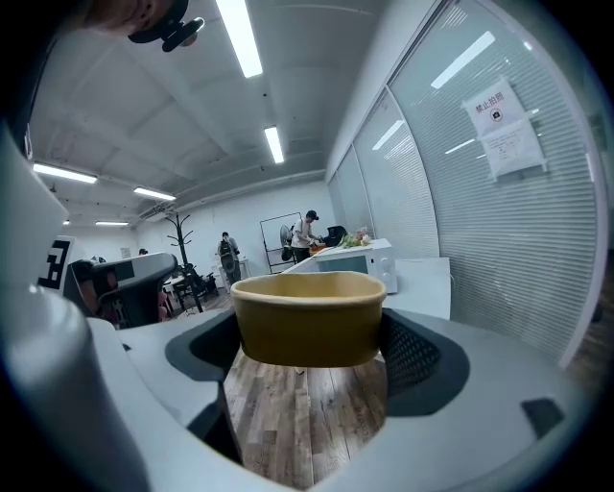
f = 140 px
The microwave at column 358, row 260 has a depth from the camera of 0.85 m.
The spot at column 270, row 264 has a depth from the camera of 4.95 m.
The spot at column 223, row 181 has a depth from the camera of 4.46 m.
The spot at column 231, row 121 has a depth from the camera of 2.52 m.
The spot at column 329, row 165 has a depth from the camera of 3.74 m.
